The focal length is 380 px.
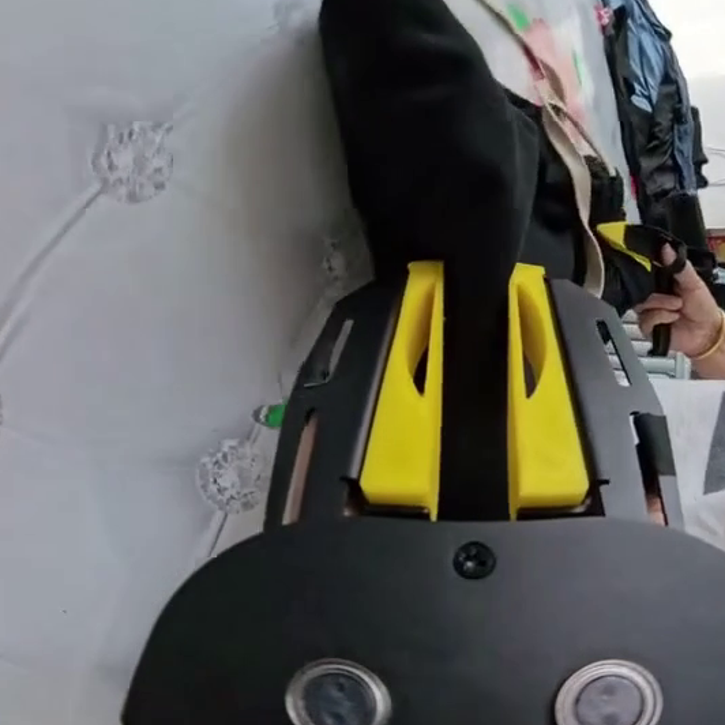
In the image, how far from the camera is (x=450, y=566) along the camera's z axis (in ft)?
0.18

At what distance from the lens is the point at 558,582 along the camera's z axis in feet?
0.15

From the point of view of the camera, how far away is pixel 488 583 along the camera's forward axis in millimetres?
50

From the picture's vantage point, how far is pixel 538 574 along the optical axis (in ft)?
0.16

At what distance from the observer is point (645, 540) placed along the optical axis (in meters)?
0.05

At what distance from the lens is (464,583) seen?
0.05 m
